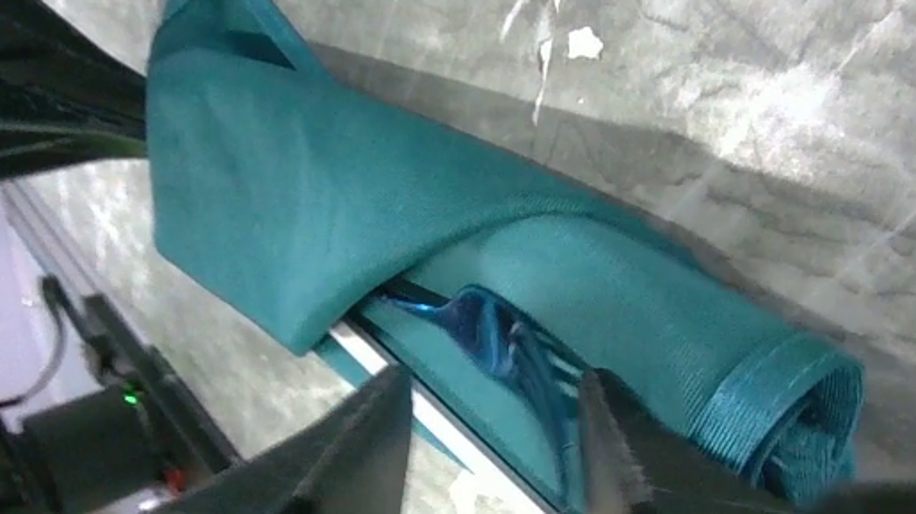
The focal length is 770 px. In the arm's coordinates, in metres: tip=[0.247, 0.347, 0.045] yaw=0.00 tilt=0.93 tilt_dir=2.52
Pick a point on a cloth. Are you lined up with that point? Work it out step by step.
Cloth: at (326, 196)
Where the gripper would land if lowered vertically: (496, 383)
Offset right in the picture: about -0.060 m
Offset up in the picture: about 0.026 m
Picture right, in the arm's axes = (cos(yaw), sin(yaw)) = (cos(0.00), sin(0.00)) = (1.000, 0.000)
Picture up, in the arm's axes = (-sin(yaw), cos(yaw)) = (0.000, 1.000)
Move = offset right * picture right + offset up * picture up = -0.060 * (1.000, 0.000) + 0.026 * (0.000, 1.000) = (-0.060, 0.026) m
New position = tip + move = (0.247, 0.347) + (-0.060, 0.026) = (0.187, 0.373) m
Distance to move = sqrt((-0.060)^2 + 0.026^2) = 0.065 m
Lined up (within 0.02 m)? 0.065 >= 0.02, so no
